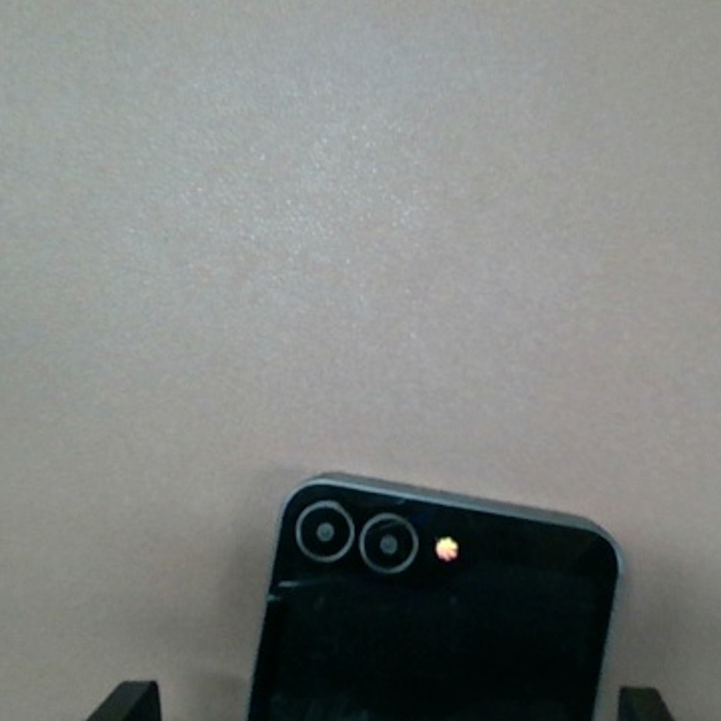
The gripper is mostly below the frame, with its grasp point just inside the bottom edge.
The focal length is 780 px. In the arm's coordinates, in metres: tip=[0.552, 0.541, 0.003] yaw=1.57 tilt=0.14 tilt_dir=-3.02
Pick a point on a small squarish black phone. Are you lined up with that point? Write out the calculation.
Small squarish black phone: at (433, 709)
Spot straight below the gripper: (396, 705)
Error right in the image: about 0.008 m
Error up in the image: about 0.001 m
Image right, in the arm's axes = (cos(yaw), sin(yaw)) = (cos(1.57), sin(1.57)) = (0.001, 1.000)
Image up, in the arm's axes = (-sin(yaw), cos(yaw)) = (-1.000, 0.001)
Move = error right * image right + error up * image up = 0.008 * (0.001, 1.000) + 0.001 * (-1.000, 0.001) = (-0.001, 0.008) m
Goal = tip + move = (0.552, 0.541) + (-0.001, 0.008) = (0.551, 0.549) m
Distance to move = sqrt((-0.001)^2 + 0.008^2) = 0.008 m
Lined up (within 0.02 m)? 0.008 < 0.02, so yes
